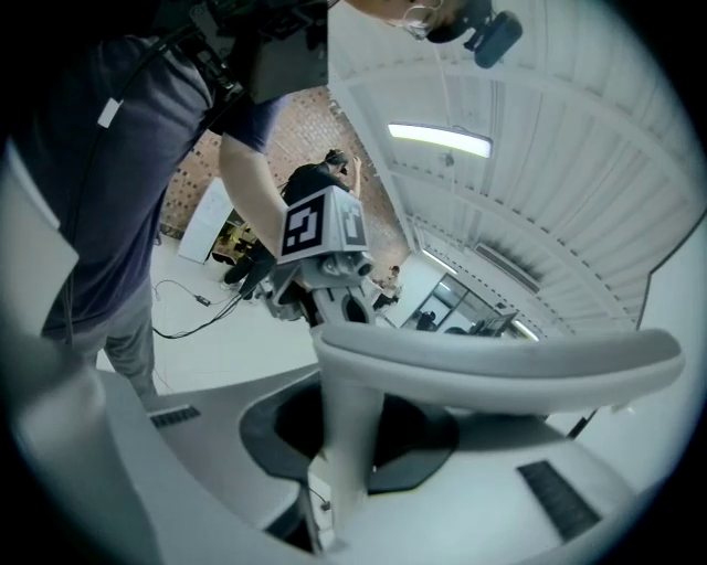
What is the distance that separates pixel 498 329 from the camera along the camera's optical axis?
1.359m

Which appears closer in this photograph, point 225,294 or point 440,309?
point 225,294

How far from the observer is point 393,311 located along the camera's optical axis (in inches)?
207.82

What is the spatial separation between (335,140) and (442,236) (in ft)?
9.805

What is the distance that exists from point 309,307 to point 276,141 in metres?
2.211

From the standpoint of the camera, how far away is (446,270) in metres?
4.660

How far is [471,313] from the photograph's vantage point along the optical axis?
4.185m

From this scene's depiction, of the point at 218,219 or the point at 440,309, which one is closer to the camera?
the point at 218,219

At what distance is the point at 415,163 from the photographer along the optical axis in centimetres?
234.9

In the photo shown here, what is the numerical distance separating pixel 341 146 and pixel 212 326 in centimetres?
259.2

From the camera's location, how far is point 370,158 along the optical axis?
92.56 inches

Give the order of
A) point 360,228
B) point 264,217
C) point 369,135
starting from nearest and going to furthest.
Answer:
1. point 360,228
2. point 264,217
3. point 369,135

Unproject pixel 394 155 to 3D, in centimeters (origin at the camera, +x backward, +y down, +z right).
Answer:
(-249.3, -217.3, 76.7)

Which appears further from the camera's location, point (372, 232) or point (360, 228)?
point (372, 232)

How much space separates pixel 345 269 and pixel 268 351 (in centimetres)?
146.0

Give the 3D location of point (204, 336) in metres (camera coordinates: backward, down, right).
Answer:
(-0.918, 0.414, -1.040)

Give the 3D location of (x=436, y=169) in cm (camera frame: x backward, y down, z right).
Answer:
(-212.1, -167.1, 131.1)

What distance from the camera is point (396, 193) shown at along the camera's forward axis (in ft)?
10.441

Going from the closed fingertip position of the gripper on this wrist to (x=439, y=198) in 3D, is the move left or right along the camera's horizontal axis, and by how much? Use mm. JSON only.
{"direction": "right", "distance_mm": 1606}

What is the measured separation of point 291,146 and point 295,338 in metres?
2.225

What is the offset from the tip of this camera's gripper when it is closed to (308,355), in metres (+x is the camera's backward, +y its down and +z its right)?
(-1.492, 0.755, -0.435)

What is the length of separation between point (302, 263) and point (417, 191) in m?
3.574

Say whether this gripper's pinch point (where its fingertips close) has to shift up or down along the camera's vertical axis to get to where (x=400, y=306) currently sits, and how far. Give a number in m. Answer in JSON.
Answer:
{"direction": "down", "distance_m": 0.864}

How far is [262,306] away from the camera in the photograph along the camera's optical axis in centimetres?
166.7

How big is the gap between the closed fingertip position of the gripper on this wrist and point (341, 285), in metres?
0.084

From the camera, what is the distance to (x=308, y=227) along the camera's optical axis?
0.474 feet

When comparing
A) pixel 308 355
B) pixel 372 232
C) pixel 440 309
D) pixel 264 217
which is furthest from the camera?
pixel 440 309
